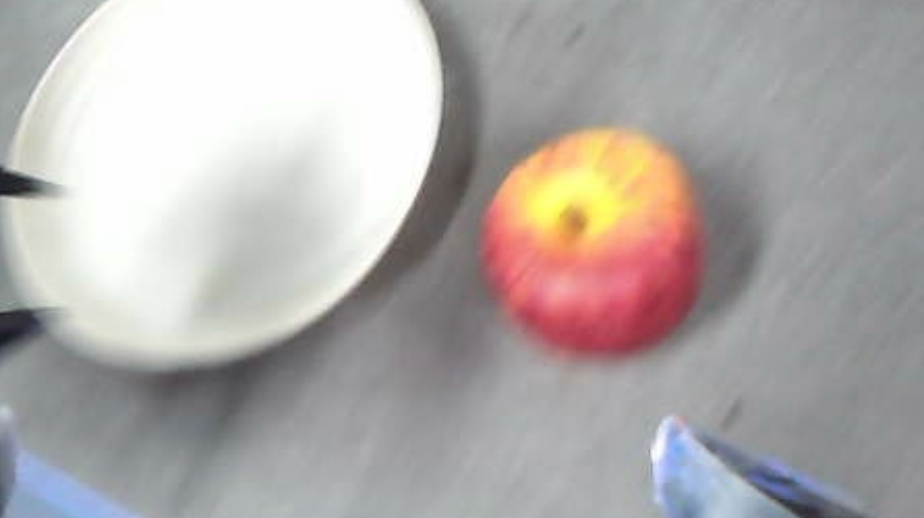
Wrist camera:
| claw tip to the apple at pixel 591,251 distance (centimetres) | 17.6 |
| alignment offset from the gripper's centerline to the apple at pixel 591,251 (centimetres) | 7.7 right, 2.8 down |
